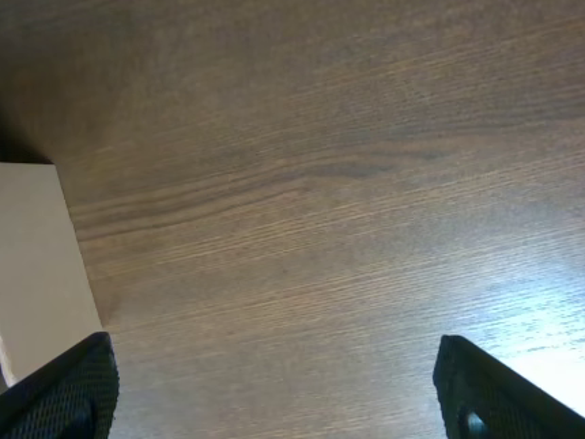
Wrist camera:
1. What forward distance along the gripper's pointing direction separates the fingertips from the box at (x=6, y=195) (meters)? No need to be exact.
0.18 m
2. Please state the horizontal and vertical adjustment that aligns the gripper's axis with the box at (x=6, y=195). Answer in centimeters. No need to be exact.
18 cm left / 5 cm down
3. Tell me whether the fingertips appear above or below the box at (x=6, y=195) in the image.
below
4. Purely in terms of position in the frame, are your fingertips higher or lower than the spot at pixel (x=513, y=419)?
higher
